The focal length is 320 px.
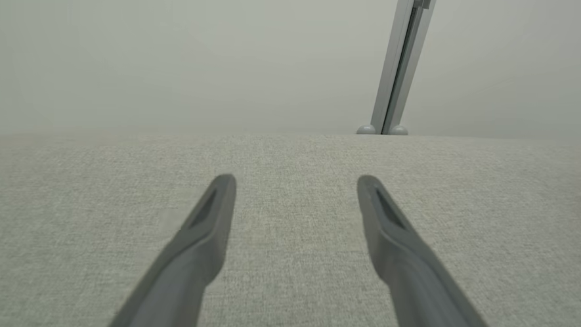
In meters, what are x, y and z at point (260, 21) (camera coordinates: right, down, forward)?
(-0.049, -0.239, 0.545)

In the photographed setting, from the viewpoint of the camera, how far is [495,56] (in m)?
0.601

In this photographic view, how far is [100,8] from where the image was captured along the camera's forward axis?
520 millimetres

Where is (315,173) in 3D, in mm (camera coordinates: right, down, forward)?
(21, 9, 272)

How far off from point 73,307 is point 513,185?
322mm

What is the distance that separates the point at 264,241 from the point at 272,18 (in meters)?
0.452

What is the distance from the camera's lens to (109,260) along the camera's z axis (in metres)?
0.184

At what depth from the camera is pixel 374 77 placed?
61.0 cm

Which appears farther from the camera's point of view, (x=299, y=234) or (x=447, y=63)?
(x=447, y=63)

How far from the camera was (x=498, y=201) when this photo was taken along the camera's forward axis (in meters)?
0.245

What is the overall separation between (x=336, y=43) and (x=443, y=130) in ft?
1.017

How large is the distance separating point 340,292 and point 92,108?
0.616m

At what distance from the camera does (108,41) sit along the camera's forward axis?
549mm

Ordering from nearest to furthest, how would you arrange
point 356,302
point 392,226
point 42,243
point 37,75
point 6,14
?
1. point 392,226
2. point 356,302
3. point 42,243
4. point 6,14
5. point 37,75

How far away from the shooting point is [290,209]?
0.747 ft

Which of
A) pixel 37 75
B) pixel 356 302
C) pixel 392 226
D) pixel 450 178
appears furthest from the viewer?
pixel 37 75

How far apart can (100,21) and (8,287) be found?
19.54 inches

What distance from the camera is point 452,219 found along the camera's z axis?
22.3cm

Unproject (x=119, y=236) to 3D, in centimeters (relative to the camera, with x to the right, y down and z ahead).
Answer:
(-10.4, 4.5, 20.1)

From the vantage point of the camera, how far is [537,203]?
0.247 meters

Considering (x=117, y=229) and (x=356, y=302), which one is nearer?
(x=356, y=302)

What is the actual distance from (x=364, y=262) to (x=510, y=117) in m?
0.674

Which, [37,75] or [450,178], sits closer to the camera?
[450,178]
